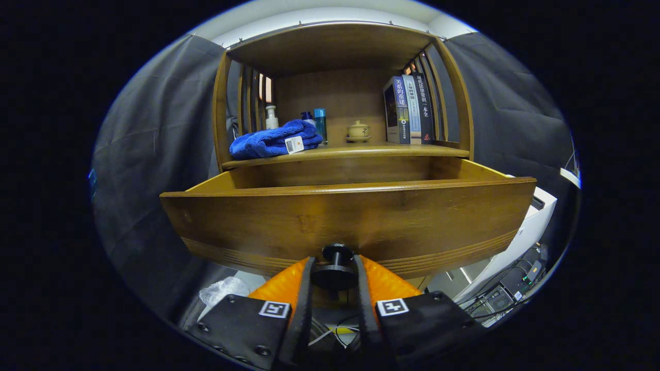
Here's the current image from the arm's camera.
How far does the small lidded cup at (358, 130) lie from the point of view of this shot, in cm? Depth: 53.2 centimeters.
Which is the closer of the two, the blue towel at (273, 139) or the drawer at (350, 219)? That's the drawer.
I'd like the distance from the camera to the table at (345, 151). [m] Roughly 0.297 meters.
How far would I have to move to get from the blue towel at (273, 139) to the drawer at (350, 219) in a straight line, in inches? About 9.9 inches.
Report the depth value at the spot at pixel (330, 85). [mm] 558 millimeters from the camera.
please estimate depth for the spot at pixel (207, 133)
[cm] Maybe 79.8 centimeters.
